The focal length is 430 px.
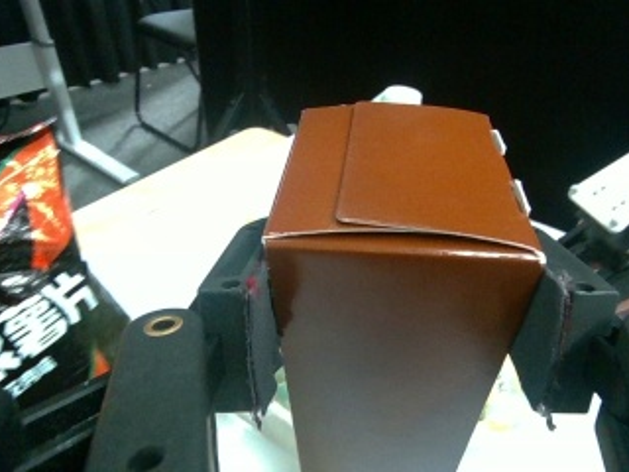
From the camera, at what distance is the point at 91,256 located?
0.407 meters

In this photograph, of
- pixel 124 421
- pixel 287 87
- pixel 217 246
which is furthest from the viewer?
pixel 287 87

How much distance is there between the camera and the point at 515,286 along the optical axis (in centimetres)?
7.9

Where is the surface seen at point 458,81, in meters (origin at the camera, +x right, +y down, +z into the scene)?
(0.413, -0.441, 1.190)

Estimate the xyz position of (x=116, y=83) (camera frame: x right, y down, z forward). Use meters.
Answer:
(-1.004, -0.778, 2.255)

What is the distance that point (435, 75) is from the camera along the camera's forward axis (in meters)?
1.224

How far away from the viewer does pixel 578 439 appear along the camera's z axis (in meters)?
0.292

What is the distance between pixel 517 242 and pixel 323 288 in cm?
3.8

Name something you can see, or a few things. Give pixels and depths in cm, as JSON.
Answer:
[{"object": "tall brown carton", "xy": [403, 286], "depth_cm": 8.2}]

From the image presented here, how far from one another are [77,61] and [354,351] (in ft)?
8.056

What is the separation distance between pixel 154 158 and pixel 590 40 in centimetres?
149.9

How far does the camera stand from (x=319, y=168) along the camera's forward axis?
9.8 centimetres

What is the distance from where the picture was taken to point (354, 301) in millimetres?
86

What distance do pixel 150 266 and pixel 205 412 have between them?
373mm

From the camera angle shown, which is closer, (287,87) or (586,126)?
(586,126)

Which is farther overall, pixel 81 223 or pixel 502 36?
pixel 502 36

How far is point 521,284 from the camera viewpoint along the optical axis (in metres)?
0.079

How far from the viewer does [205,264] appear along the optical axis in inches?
16.09
